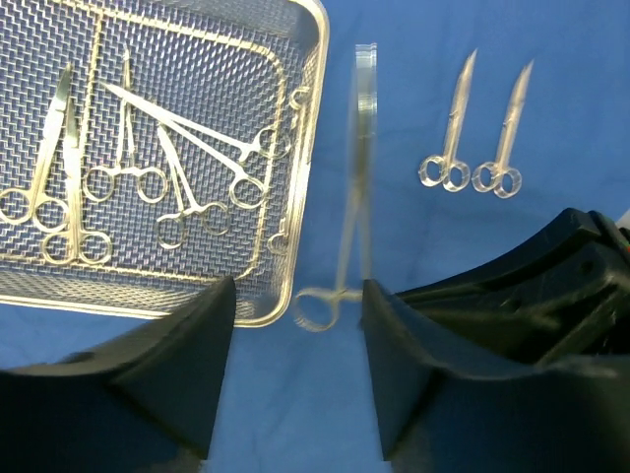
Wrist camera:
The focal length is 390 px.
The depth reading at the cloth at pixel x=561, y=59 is 401 mm.
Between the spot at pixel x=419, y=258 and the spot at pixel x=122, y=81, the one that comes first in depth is the spot at pixel x=122, y=81.
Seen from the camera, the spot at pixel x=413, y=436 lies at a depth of 77 mm.
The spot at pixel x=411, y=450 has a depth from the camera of 78 mm.
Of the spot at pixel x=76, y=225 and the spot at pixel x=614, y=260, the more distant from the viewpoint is the spot at pixel x=76, y=225.
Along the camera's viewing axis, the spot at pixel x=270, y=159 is 346 mm out.
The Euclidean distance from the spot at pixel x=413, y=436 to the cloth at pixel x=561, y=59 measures 464 mm.
